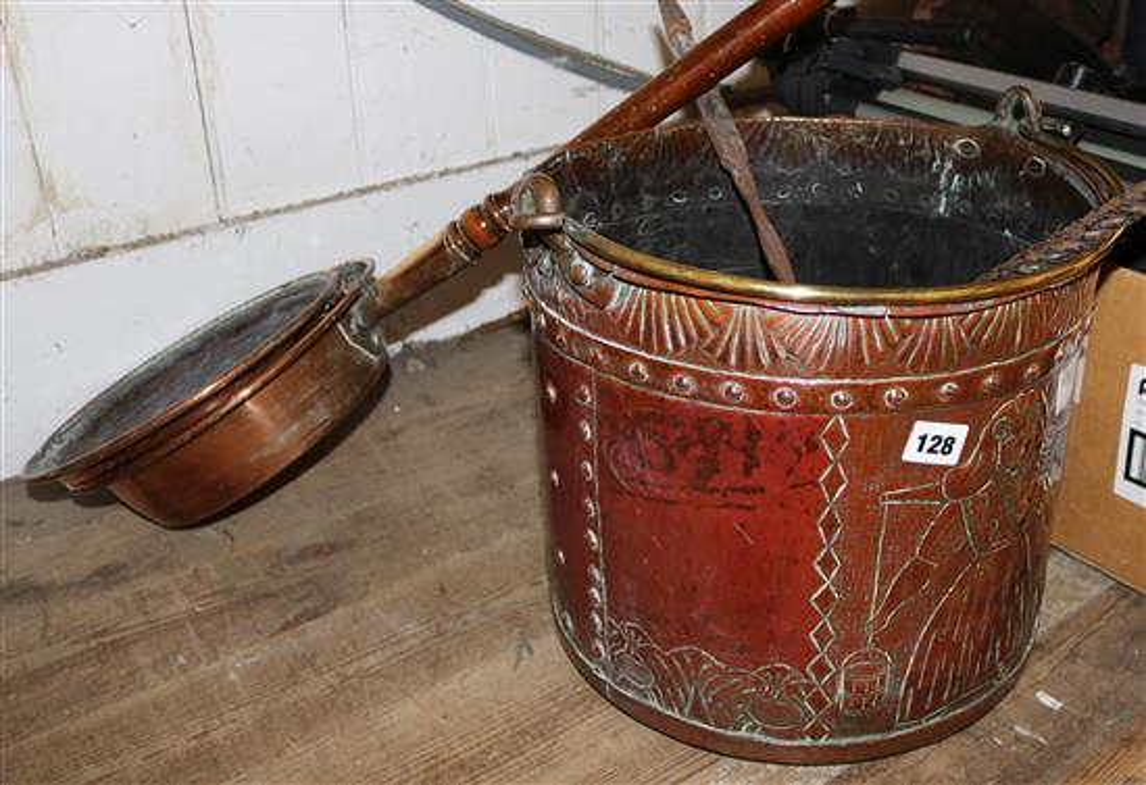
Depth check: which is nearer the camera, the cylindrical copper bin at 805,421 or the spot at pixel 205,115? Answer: The cylindrical copper bin at 805,421
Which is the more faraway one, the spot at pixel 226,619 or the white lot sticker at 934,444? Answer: The spot at pixel 226,619
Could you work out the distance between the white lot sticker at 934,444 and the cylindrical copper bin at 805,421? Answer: 77 millimetres
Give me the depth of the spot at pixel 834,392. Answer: 1082 millimetres
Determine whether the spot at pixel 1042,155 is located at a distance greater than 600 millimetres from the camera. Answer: Yes
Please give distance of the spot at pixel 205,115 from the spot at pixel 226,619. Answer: 425 millimetres
